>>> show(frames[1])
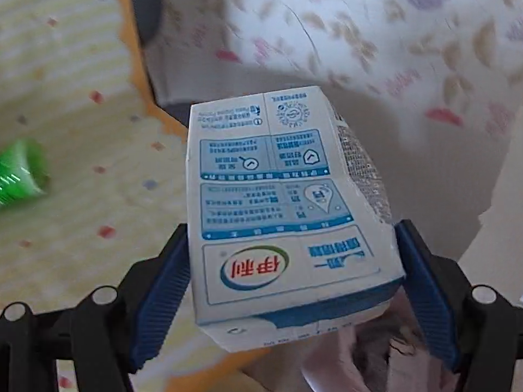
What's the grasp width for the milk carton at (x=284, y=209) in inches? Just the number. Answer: 2.7
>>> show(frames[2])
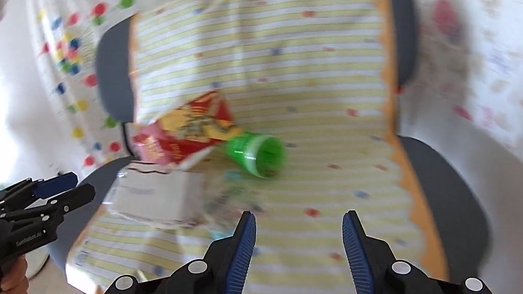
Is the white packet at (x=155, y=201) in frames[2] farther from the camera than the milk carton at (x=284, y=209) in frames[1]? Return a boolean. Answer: True
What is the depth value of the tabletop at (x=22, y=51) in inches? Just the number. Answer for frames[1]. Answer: 13.0
